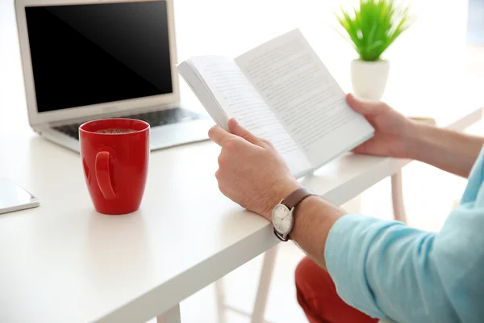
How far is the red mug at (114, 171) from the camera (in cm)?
68.1
